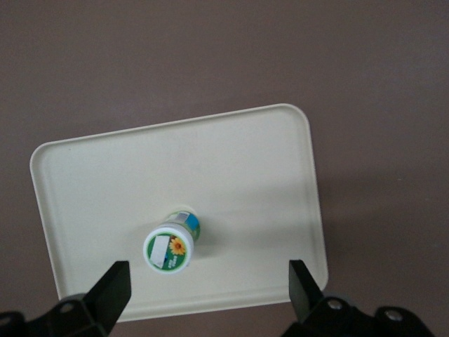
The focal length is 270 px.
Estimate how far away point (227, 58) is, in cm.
35.5
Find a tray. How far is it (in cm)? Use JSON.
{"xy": [237, 168], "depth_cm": 36.6}
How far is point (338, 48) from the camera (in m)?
0.348
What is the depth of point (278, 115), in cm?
35.7
